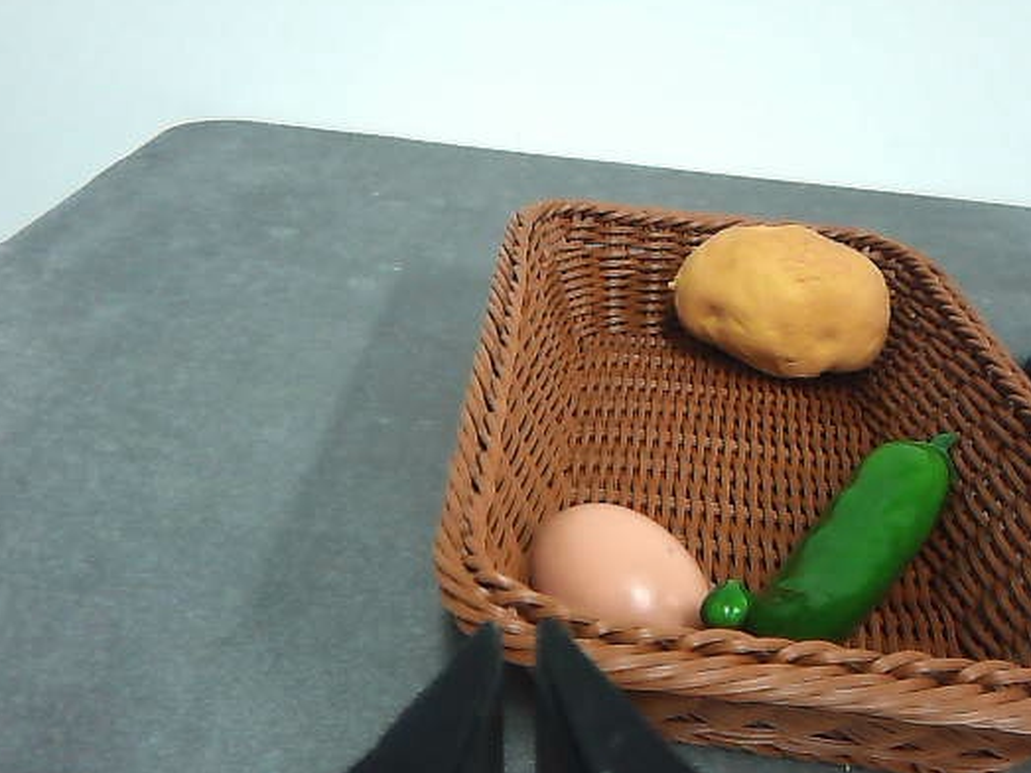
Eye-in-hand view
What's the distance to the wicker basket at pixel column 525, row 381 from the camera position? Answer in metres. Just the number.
0.312
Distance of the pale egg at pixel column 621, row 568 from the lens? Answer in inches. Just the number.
9.4
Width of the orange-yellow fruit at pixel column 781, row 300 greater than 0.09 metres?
no
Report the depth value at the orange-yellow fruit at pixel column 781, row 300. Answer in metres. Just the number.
0.371
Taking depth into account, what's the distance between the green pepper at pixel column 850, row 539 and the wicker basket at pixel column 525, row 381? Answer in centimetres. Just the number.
11.7
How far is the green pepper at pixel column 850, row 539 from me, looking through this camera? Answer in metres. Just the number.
0.275
